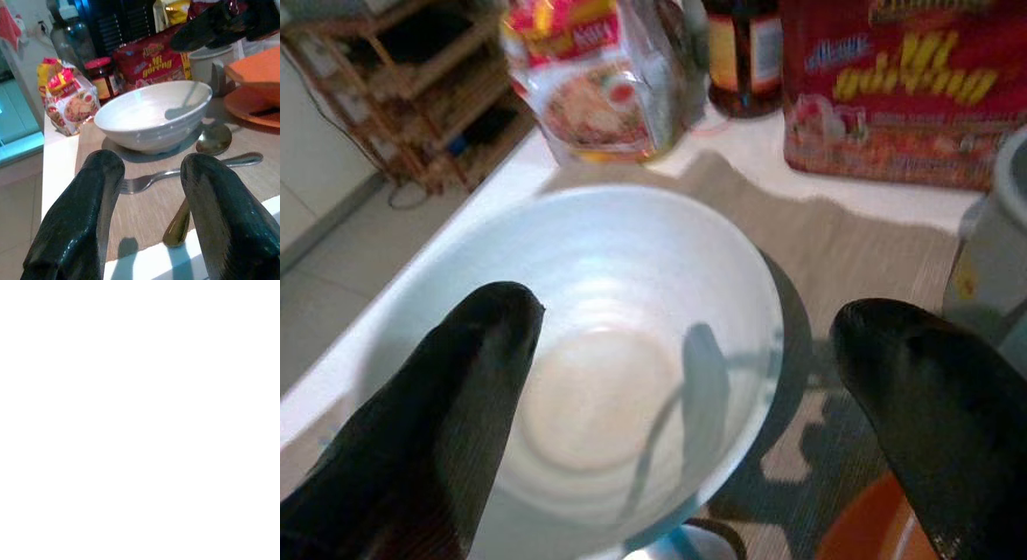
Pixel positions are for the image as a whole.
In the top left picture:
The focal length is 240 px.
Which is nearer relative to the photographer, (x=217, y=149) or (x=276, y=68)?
(x=217, y=149)

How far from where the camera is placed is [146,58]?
49.9cm

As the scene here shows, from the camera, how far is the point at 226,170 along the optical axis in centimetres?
8.0

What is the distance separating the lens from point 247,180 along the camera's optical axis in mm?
244

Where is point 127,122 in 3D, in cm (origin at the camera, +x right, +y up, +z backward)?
(-2.0, 2.8, -37.4)

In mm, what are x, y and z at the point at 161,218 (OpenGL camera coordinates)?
(21, -76, -228)

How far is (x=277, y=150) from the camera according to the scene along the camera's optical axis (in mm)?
271

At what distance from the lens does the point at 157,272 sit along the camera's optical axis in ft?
0.608

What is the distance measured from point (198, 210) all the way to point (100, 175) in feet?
0.131

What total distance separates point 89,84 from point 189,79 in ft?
0.751

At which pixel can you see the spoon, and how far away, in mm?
(177, 228), 213 mm

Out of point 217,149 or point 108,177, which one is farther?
point 217,149

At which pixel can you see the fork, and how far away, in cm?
(140, 184), 27.8 cm

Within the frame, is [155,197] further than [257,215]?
Yes

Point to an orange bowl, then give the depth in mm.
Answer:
(274,73), 400 mm

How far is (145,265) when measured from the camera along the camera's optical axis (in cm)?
19.2

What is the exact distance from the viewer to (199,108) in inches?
10.65

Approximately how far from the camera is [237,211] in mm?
63

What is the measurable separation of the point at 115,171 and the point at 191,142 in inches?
10.00

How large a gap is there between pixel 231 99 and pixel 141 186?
0.215 meters
